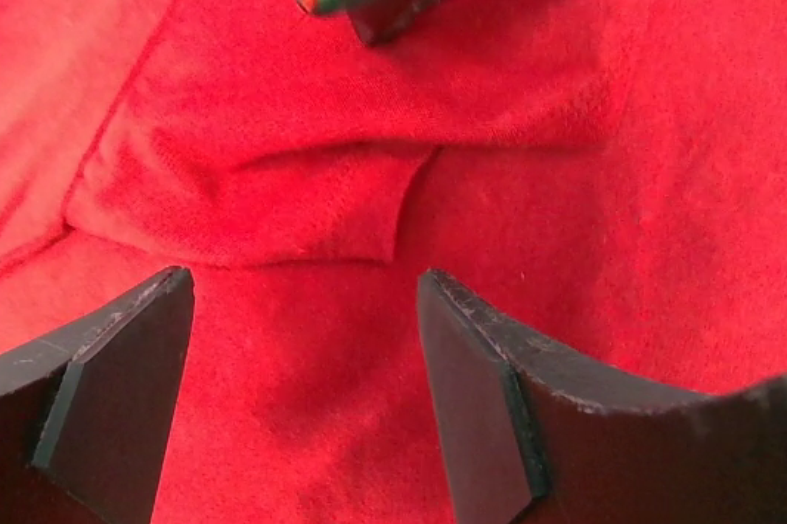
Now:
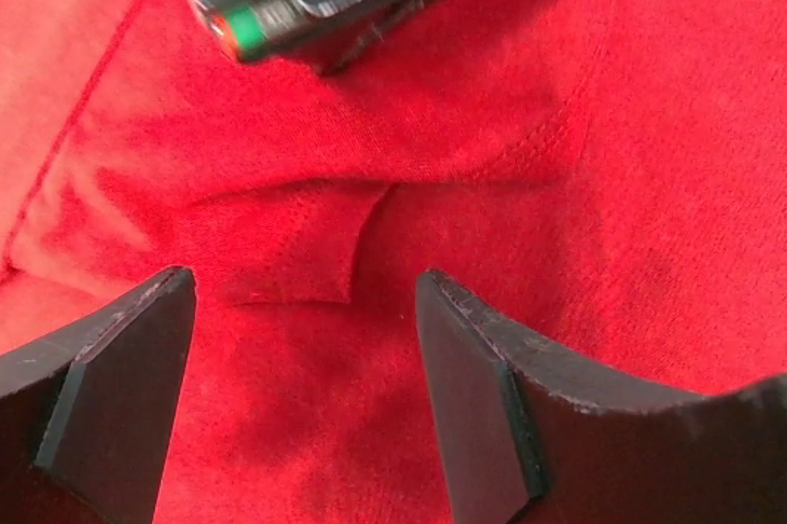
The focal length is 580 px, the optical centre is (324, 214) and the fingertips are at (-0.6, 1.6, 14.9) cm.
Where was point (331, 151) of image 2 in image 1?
[379, 114]
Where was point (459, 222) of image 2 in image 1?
[500, 185]
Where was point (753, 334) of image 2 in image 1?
[785, 301]
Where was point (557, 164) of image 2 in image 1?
[598, 129]
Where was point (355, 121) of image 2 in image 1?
[402, 86]
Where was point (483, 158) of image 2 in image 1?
[526, 123]
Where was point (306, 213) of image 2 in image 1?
[352, 174]
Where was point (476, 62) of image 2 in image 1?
[522, 31]
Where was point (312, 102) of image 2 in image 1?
[361, 69]
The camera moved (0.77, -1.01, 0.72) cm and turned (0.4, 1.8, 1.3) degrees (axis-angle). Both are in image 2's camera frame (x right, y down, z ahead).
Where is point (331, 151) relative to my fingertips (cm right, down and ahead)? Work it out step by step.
Same point in image 1: (379, 114)
Lens distortion: small
Corrected for the turn = (379, 114) rotated by (-0.4, -1.8, -1.3) degrees = (358, 117)
Parallax in y = 117 - 151 = -34 px
Pixels from centre = 117 - 214 = -97 px
Depth = (focal length * move down - pixels from centre * move ahead) / parallax = (580 * (-1.01) - (-97) * 0.72) / (-34) = (-585.8 - (-69.84)) / (-34) = -515.96 / (-34) = 15.2 cm
Right of the camera = (x - centre x) * depth / focal length = (331 - 324) * 15.2 / 580 = 0.2 cm
Down from the camera = (y - centre y) * depth / focal length = (151 - 214) * 15.2 / 580 = -1.7 cm
Offset = (right, down, depth) - fingertips = (0.2, -1.7, 15.2) - (-0.6, 1.6, 14.9) = (0.8, -3.3, 0.3) cm
Between the fingers? no
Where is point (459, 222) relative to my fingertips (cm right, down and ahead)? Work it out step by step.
Same point in image 1: (500, 185)
Lens distortion: small
Corrected for the turn = (500, 185) rotated by (-0.4, -1.8, -1.3) degrees = (480, 186)
Parallax in y = 186 - 222 = -36 px
Pixels from centre = 186 - 214 = -28 px
Depth = (focal length * move down - pixels from centre * move ahead) / parallax = (580 * (-1.01) - (-28) * 0.72) / (-36) = (-585.8 - (-20.16)) / (-36) = -565.64 / (-36) = 15.7 cm
Right of the camera = (x - centre x) * depth / focal length = (459 - 324) * 15.7 / 580 = 3.7 cm
Down from the camera = (y - centre y) * depth / focal length = (222 - 214) * 15.7 / 580 = 0.2 cm
Offset = (right, down, depth) - fingertips = (3.7, 0.2, 15.7) - (-0.6, 1.6, 14.9) = (4.3, -1.4, 0.8) cm
Between the fingers? no
